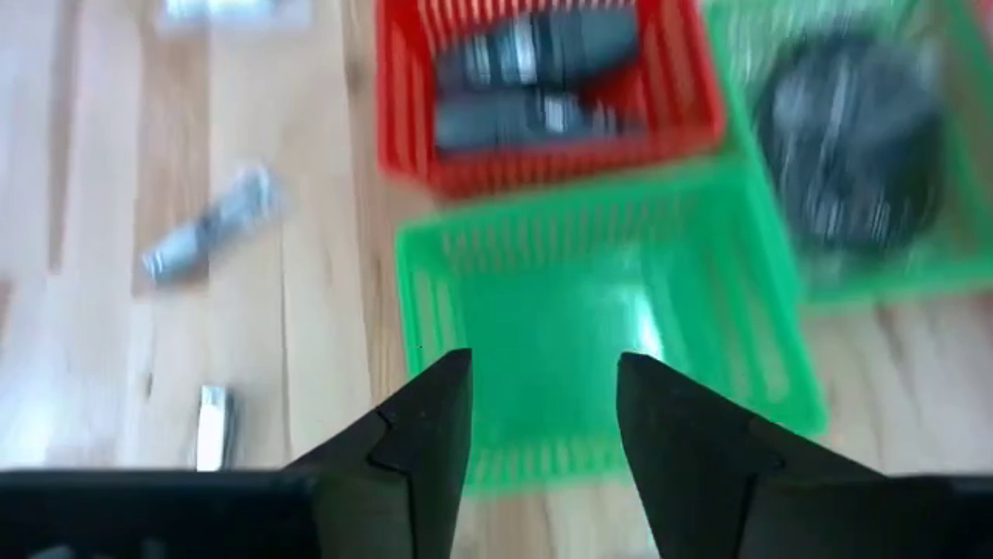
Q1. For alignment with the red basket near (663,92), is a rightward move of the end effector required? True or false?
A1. true

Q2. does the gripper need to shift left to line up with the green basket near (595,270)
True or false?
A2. false

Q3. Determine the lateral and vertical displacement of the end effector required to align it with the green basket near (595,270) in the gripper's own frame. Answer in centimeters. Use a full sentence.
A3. It's 3.9 cm to the right and 3.0 cm down in the gripper's frame.

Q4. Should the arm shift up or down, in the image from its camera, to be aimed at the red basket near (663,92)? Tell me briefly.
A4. Up, in the camera frame.

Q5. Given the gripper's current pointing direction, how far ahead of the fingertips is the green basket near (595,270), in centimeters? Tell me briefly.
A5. 14.9 cm in the pointing direction.

